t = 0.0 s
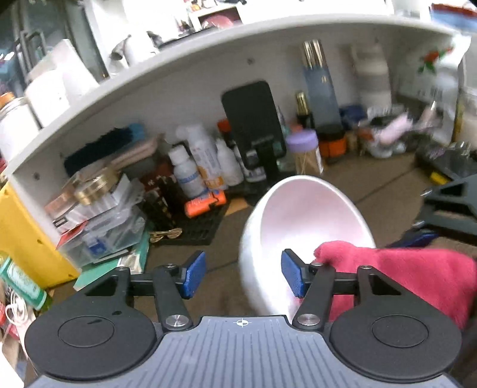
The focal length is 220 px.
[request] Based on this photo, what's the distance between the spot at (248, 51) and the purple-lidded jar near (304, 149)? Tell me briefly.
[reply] Roughly 22.7 cm in a straight line.
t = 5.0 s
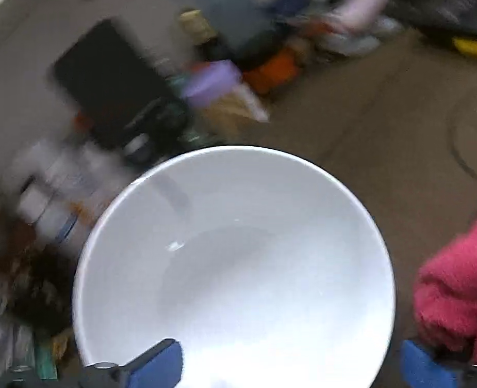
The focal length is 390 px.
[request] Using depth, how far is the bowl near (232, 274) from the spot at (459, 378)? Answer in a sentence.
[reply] The distance is about 10.8 cm.
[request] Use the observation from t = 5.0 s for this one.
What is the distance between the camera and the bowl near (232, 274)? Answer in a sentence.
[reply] The camera is 16.6 cm from the bowl near (232, 274).
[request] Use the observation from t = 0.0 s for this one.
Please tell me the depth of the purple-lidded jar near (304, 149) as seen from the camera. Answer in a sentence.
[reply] It's 29.8 cm away.
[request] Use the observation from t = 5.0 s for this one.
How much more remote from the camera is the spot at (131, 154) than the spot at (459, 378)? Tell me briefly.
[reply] About 22.8 cm further away.
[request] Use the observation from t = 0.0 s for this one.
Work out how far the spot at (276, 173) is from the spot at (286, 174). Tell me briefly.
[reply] Looks like 2.1 cm.
